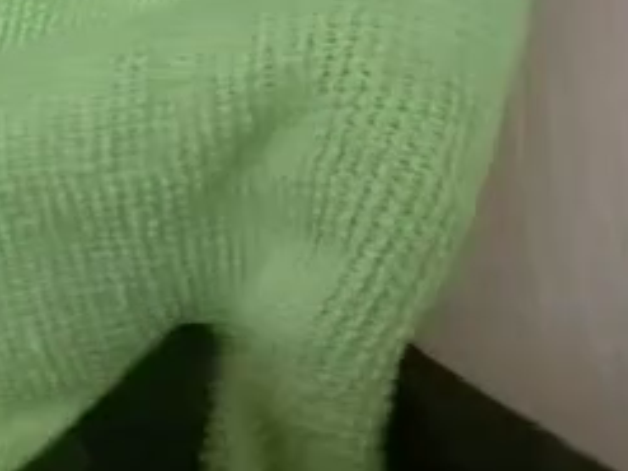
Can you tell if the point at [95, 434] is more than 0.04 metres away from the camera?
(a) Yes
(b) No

(a)

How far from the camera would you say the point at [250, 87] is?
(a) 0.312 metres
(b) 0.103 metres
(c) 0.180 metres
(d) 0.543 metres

(b)

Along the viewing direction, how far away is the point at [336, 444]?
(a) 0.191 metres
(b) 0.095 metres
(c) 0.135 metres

(b)

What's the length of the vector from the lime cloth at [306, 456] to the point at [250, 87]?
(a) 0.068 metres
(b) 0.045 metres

(b)

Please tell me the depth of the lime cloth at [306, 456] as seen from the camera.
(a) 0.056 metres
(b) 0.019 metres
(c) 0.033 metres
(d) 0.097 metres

(d)

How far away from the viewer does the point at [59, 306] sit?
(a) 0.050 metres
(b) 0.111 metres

(b)

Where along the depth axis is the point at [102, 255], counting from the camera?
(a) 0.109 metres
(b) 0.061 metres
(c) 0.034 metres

(a)

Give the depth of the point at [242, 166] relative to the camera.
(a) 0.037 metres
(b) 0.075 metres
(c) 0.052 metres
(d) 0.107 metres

(d)

